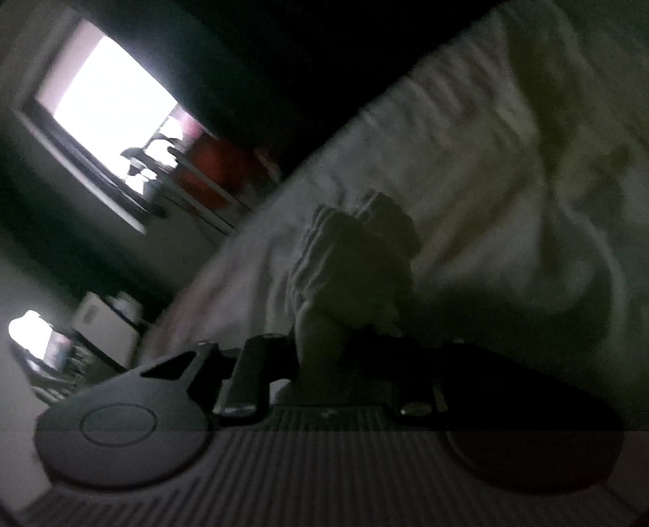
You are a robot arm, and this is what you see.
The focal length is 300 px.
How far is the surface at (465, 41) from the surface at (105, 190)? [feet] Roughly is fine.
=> 7 ft
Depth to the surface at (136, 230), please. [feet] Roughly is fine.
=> 5 ft
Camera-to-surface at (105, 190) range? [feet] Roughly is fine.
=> 5 ft
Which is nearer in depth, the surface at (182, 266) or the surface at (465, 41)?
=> The surface at (465, 41)
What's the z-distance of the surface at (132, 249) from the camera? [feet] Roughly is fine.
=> 5 ft
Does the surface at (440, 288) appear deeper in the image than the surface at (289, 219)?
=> No
